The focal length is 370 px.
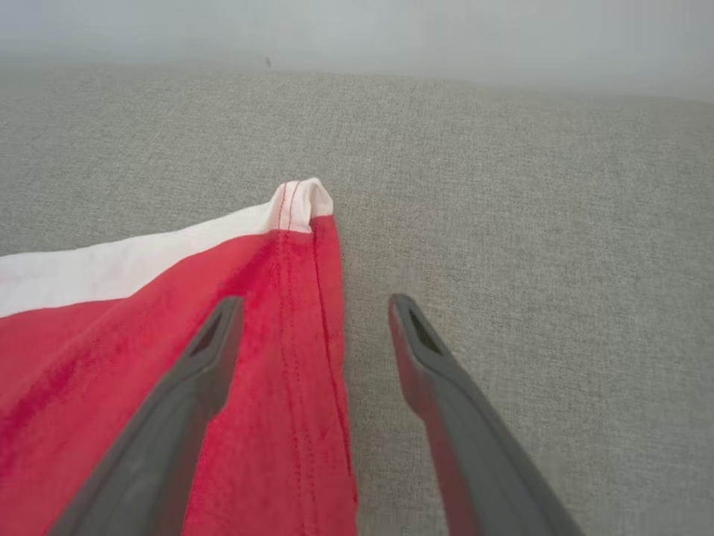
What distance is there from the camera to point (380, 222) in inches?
8.25

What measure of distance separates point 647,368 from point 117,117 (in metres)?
0.364

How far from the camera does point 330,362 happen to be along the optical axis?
0.537 feet

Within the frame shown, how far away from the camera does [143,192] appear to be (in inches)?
8.88

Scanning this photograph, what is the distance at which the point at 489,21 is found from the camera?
37.2 cm

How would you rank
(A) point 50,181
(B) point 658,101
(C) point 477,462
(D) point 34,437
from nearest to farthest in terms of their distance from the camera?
(C) point 477,462 → (D) point 34,437 → (A) point 50,181 → (B) point 658,101

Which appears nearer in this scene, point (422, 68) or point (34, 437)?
point (34, 437)

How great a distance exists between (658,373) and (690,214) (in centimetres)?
10.2

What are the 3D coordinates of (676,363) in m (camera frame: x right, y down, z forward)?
(0.147, 0.044, 0.171)

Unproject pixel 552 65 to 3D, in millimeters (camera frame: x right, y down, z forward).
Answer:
(198, -205, 395)

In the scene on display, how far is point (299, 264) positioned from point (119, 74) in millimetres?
263

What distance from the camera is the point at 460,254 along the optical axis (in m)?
0.199

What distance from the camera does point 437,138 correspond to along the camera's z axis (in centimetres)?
24.6

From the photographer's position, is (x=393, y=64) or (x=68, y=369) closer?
(x=68, y=369)

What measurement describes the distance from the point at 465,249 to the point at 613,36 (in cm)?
31.8

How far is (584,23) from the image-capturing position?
1.178 ft

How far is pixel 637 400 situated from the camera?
0.163 meters

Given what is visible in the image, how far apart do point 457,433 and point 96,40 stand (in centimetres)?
60.6

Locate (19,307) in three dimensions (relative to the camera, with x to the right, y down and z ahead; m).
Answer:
(-0.181, 0.021, 0.179)

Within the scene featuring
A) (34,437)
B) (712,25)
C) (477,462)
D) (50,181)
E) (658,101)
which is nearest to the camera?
(477,462)

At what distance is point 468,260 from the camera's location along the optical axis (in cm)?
19.7

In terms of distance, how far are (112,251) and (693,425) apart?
29.8 centimetres

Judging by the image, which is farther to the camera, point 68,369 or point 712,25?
point 712,25
